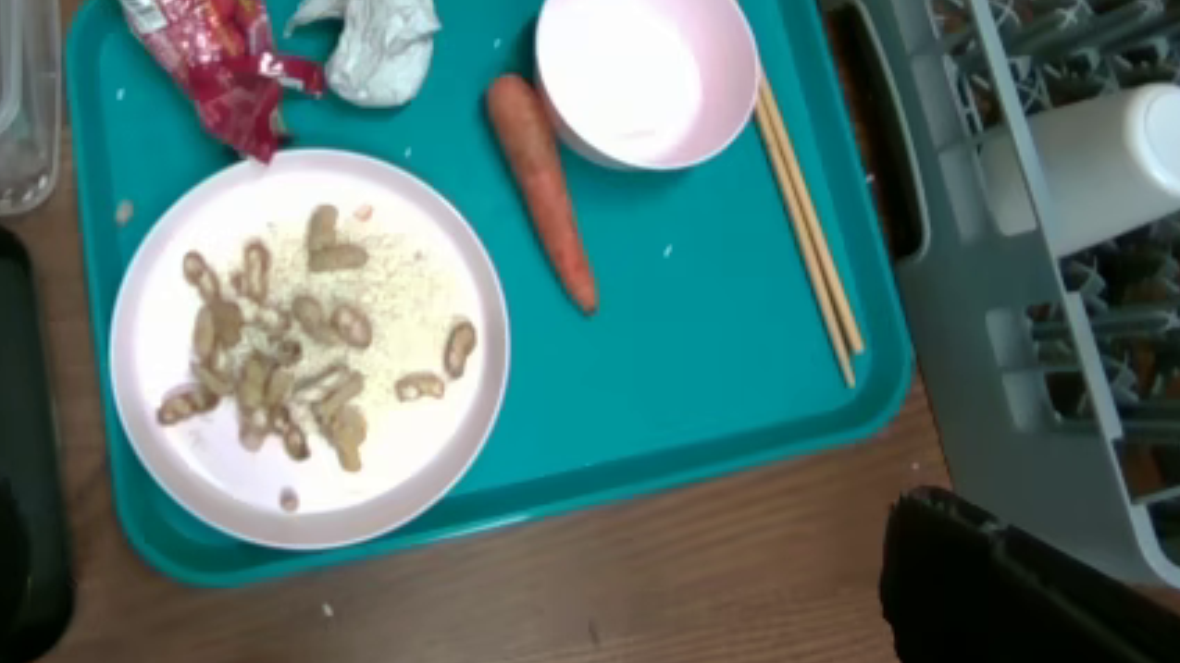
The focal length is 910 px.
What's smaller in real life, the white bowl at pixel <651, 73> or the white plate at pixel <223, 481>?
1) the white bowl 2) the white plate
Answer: 1
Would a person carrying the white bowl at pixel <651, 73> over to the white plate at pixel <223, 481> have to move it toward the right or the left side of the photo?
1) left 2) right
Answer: 1
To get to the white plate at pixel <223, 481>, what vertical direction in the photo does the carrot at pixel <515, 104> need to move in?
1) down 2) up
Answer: 1
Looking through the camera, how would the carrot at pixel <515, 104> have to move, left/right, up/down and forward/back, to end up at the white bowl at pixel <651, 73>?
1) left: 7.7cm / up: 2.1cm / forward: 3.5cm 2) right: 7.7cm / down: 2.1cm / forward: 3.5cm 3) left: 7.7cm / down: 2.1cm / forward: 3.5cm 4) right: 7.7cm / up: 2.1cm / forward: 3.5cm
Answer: 4
